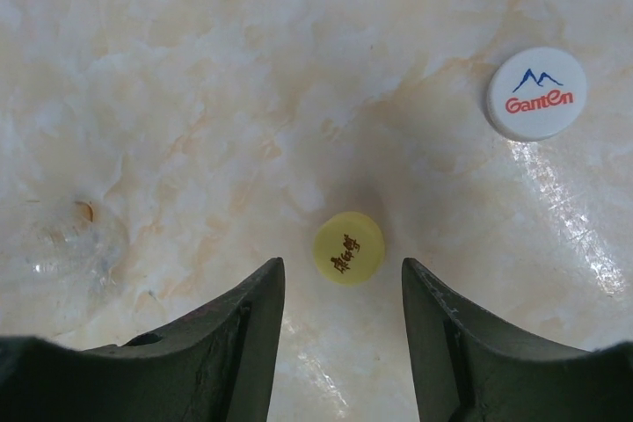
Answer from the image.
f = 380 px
Question: Seen from the camera, does reaching the bottle at [54, 243] from its right put the hand between the yellow cap at [349, 239] and the bottle at [54, 243]?
Answer: yes

Question: Horizontally speaking, is the yellow cap at [349, 239] between the bottle at [54, 243] and the left edge of the image?
Answer: no

Question: Which way should the camera pan to bring the white cap at [538, 83] to the middle of the frame: right or left?
Answer: right

Question: Does the bottle at [54, 243] fail to be farther from the lens than the white cap at [538, 83]?
Answer: no

